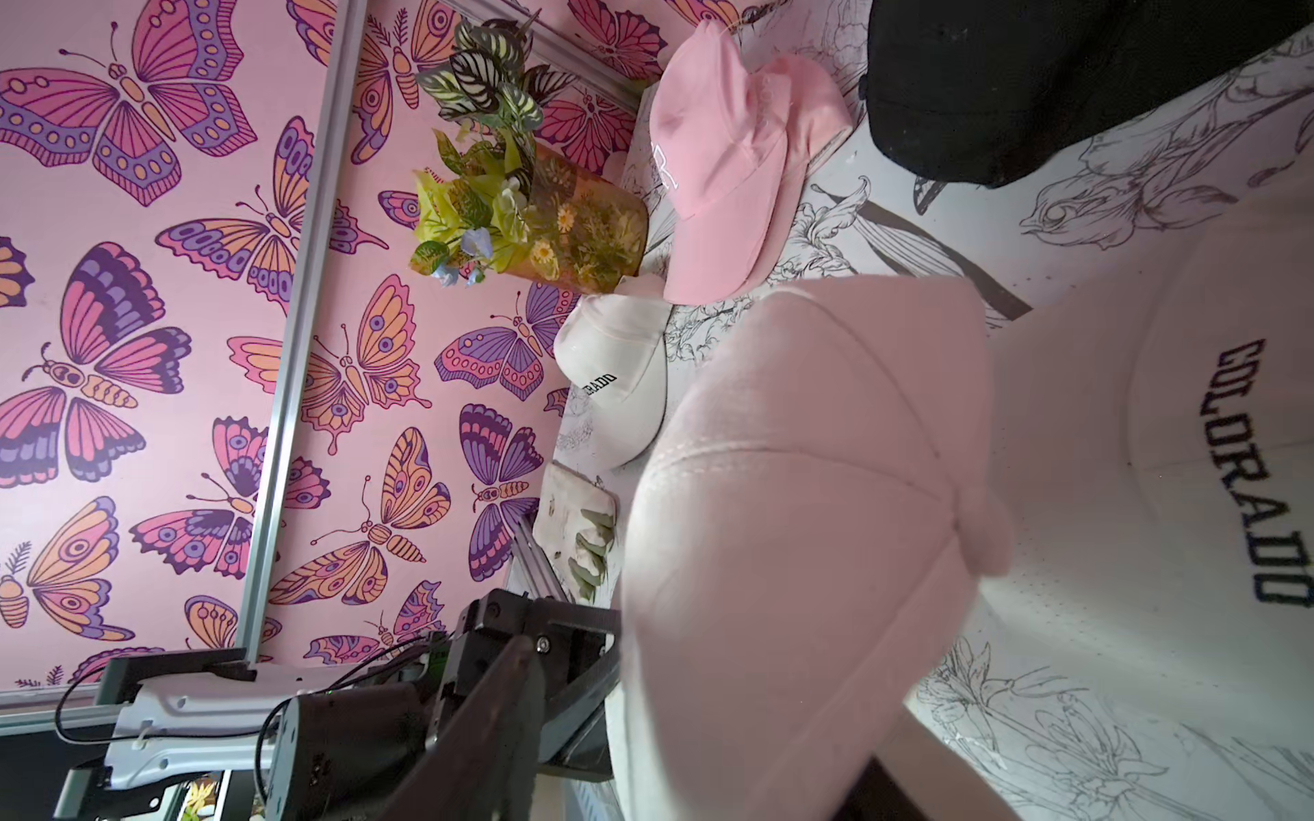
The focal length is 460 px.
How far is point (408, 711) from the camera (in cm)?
25.0
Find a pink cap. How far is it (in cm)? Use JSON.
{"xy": [718, 107], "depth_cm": 35.0}
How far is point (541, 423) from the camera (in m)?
0.860
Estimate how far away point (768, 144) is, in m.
0.373
